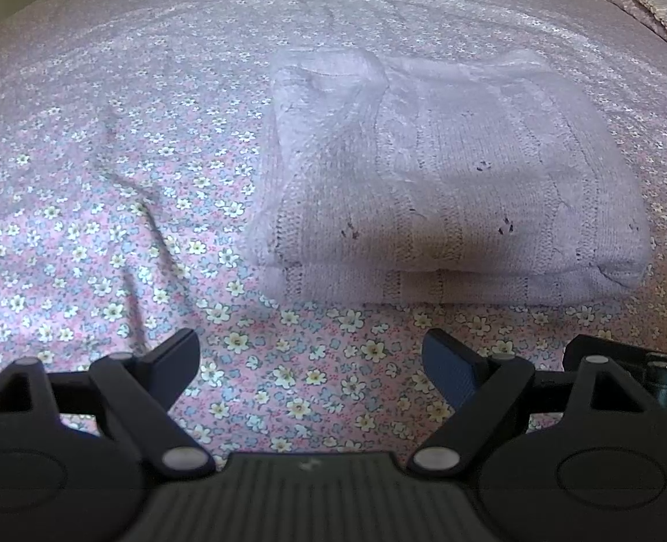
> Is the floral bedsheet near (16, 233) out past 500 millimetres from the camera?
no
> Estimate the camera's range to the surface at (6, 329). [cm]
18.8 centimetres
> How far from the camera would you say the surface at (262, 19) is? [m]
0.444 metres
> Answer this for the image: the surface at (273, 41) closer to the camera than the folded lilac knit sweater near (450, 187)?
no
